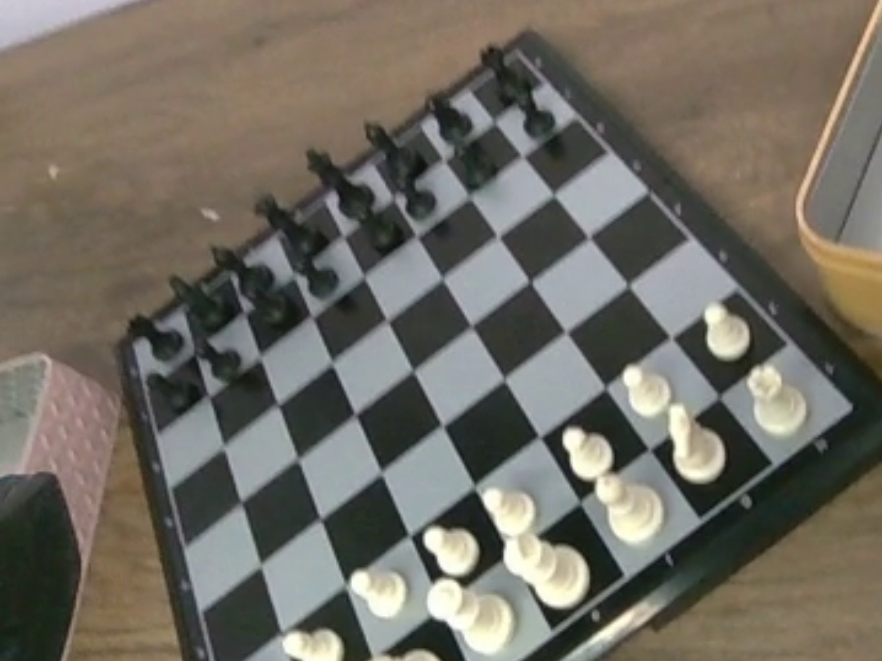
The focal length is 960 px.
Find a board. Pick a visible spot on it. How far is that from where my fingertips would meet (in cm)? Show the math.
Where the fingertips would meet: at (514, 535), depth ≈ 9.5 cm
Board: at (455, 387), depth ≈ 40.0 cm
Ahead = object depth - fingertip depth = 40.0 - 9.5 = 30.5 cm
Right of the fingertips ≈ -2.0 cm
Down from the fingertips ≈ 4.8 cm
Distance = √(ahead² + right² + down²) = √(30.5² + (-2.0)² + 4.8²) = 30.9 cm
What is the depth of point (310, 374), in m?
0.438
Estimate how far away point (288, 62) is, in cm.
62.4
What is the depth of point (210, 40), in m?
0.685
